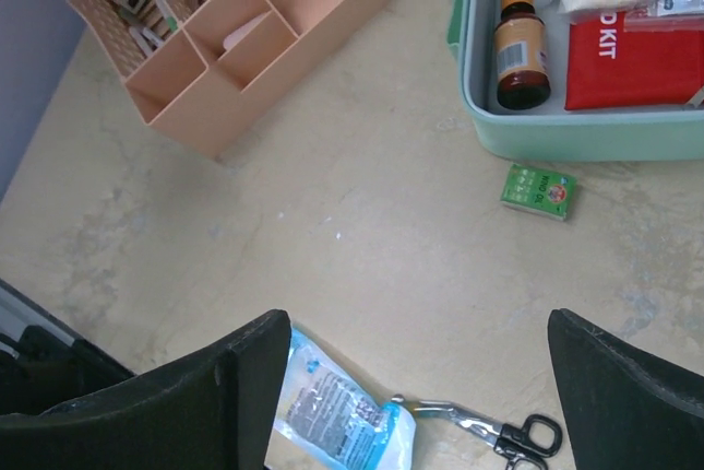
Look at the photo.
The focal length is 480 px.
how wide is the small green box, more than 0.017 m?
a) Yes
b) No
-> a
How far does the small green box extend at its longest?
a) 0.056 m
b) 0.009 m
c) 0.030 m
d) 0.016 m
-> a
Distance of the brown bottle at (521, 66) relative to the red pouch at (651, 66)?
a) 0.103 m
b) 0.070 m
-> a
Camera distance of the small green box?
a) 0.212 m
b) 0.398 m
c) 0.060 m
d) 0.113 m
-> b
